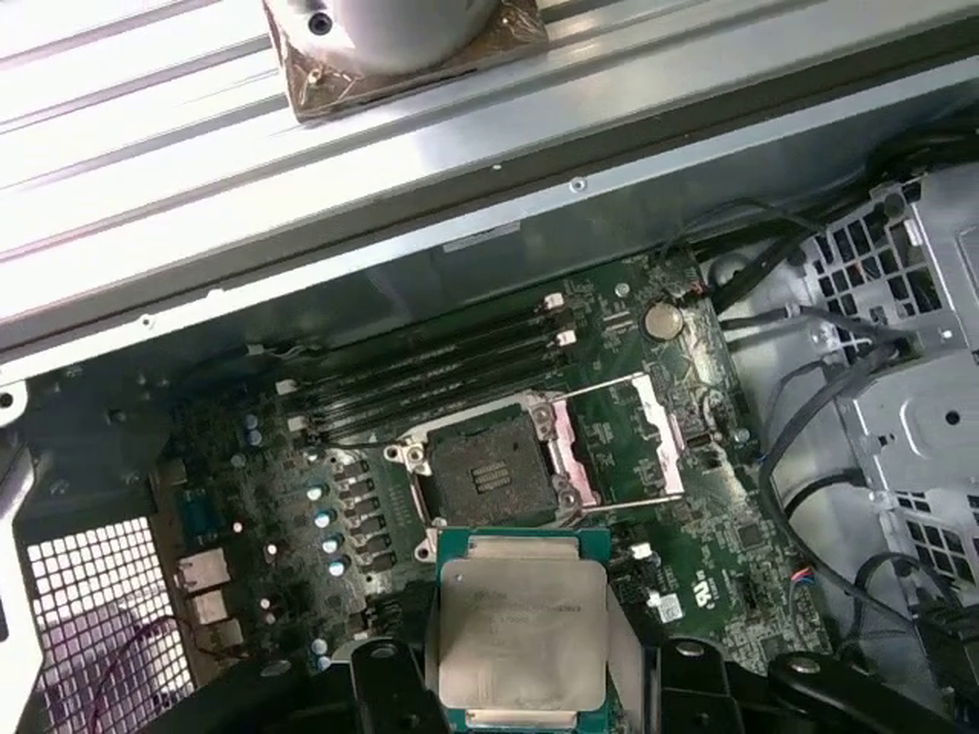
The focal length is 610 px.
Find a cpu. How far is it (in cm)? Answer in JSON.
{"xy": [520, 627], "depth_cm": 15.4}
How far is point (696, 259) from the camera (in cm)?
33.3
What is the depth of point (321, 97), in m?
0.36
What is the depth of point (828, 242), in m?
0.32
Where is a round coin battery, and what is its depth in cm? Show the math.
Location: (661, 320)
Endpoints: (650, 308), (677, 335)
Apparent size = sqrt((677 - 650)^2 + (335 - 308)^2) = 38 px
Actual size ≈ 2.0 cm
Distance from the camera = focal length * actual size / apparent size = 610 * 2.0 / 38 = 32.1 cm
